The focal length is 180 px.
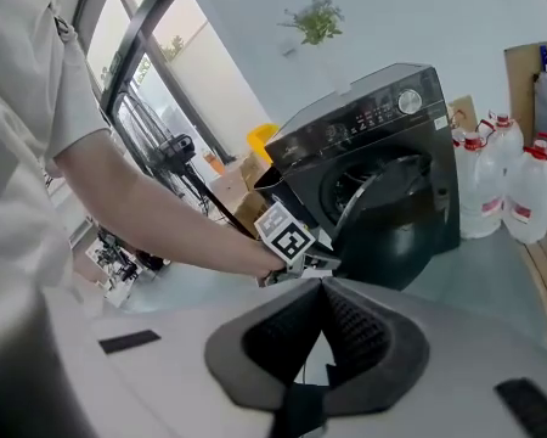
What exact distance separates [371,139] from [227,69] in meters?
1.599

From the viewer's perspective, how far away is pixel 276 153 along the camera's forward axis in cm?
62.3

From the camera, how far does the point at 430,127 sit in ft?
1.122

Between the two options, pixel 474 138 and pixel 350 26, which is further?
pixel 350 26

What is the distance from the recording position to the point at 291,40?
828 millimetres

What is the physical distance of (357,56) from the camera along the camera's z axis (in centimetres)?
74.3

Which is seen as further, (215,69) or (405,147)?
(215,69)

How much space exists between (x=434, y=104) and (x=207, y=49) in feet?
6.250

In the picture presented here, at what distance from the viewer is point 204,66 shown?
142.1 cm

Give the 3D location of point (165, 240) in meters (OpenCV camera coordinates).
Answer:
(-0.170, 0.036, 0.289)

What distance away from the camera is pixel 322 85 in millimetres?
958

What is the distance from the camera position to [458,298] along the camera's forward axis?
0.520 m

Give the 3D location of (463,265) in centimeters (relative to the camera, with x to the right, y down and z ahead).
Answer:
(84.7, 26.1, 56.7)

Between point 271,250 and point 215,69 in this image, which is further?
point 215,69

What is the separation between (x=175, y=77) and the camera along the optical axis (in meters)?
1.621

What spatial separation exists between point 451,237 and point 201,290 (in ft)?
7.288

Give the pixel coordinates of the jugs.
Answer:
(533, 198)

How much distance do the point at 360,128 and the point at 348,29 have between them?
84.9 centimetres
